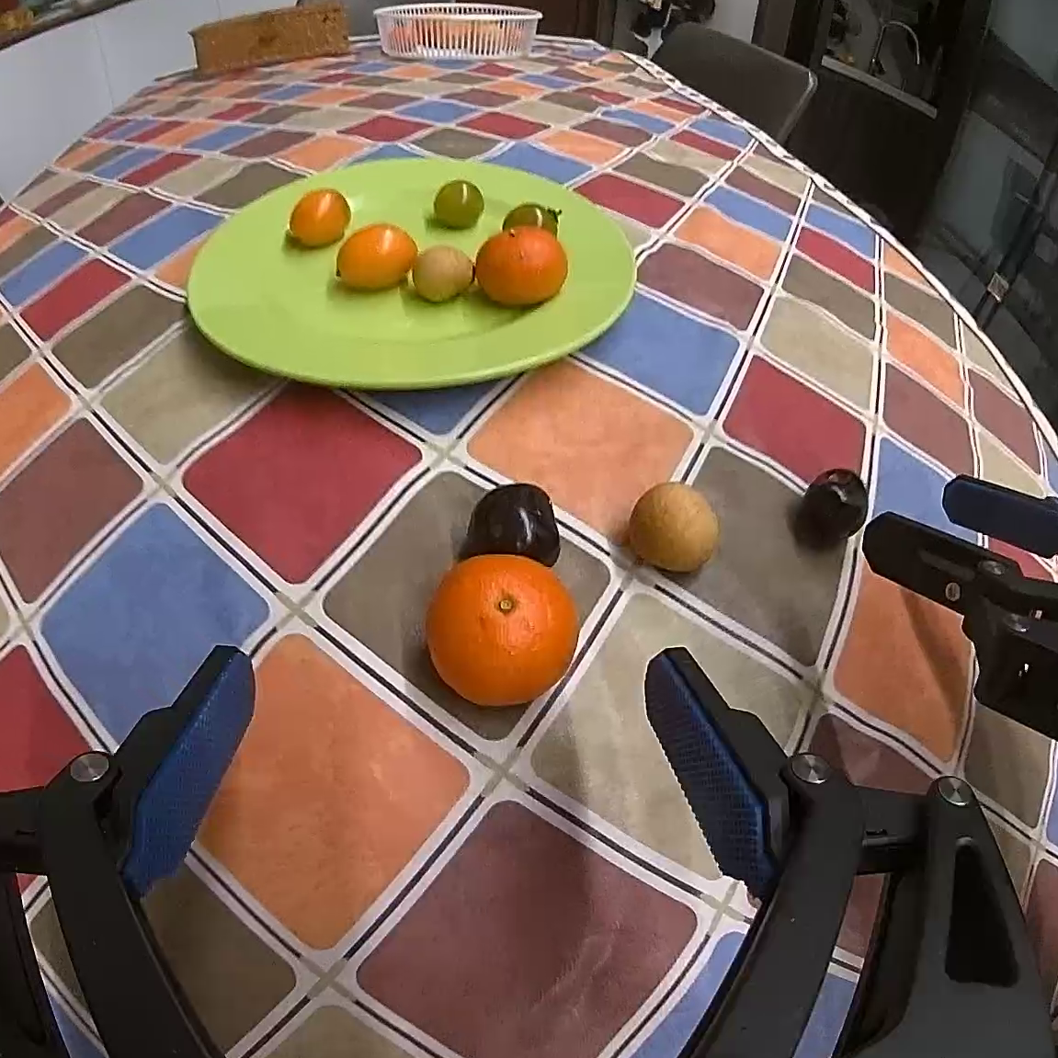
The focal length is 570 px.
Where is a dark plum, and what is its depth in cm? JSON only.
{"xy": [514, 523], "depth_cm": 15.9}
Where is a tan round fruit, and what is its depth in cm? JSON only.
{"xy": [675, 526], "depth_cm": 15.8}
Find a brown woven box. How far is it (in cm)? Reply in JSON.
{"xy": [270, 40], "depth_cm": 63.8}
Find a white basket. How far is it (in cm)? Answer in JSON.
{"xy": [457, 29], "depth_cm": 59.7}
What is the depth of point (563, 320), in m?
0.220
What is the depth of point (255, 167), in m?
0.367
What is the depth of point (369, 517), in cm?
18.4
